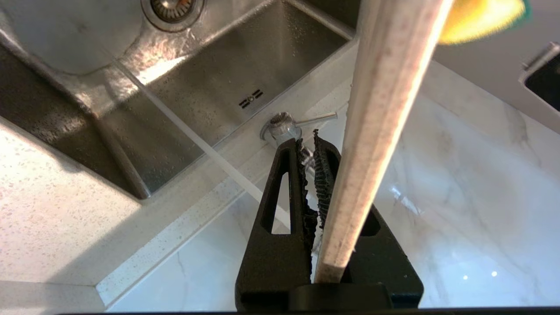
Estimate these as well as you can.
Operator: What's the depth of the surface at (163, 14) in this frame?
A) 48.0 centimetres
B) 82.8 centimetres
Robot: A
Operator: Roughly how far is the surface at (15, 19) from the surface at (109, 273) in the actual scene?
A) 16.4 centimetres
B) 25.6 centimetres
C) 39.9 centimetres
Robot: C
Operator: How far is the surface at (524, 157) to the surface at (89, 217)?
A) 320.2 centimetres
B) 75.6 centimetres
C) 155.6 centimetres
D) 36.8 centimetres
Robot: B
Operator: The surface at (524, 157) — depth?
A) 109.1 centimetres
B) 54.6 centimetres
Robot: B
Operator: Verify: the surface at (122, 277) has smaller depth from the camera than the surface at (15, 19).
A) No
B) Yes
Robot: A
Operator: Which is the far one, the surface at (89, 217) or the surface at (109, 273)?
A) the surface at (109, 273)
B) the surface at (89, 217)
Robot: A
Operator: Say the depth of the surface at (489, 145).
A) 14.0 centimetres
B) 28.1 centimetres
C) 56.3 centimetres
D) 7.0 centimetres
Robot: C
